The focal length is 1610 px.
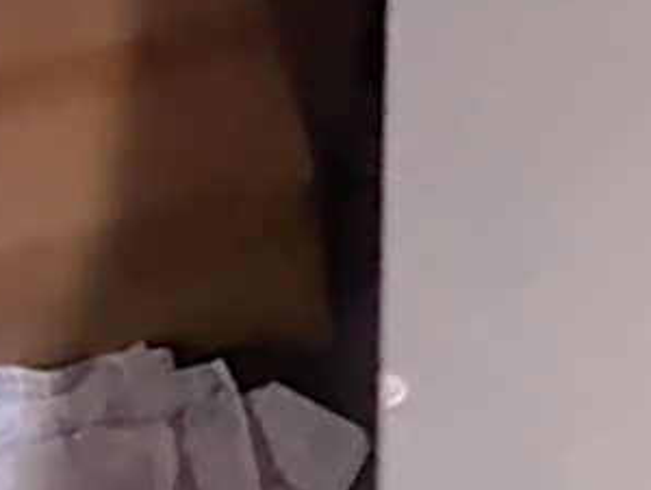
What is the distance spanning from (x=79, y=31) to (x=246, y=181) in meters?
0.188

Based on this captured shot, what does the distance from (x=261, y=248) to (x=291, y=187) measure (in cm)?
7.0

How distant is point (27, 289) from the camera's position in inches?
48.04

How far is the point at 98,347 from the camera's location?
1306 millimetres

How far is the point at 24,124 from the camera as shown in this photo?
123.0 centimetres

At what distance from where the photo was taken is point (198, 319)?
130.1cm

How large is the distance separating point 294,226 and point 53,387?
9.83 inches

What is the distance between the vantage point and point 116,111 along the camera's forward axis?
1.224 m

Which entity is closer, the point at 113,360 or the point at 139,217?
the point at 139,217

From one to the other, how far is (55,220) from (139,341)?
16.6 centimetres

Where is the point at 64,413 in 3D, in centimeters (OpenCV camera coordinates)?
(-20.7, 13.5, 130.5)

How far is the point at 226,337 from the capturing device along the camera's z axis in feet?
4.294

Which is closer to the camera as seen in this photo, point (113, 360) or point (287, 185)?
point (287, 185)

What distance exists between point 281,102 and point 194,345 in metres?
0.237

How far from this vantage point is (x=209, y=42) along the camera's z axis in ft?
4.051

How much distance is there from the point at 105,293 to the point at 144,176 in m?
0.113

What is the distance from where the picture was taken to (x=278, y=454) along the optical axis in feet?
4.243

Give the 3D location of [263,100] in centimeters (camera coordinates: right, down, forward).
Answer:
(-4.4, -10.4, 118.9)

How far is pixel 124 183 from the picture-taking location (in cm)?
117.9

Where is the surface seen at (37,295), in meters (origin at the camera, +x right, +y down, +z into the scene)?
(-0.213, 0.039, 1.229)
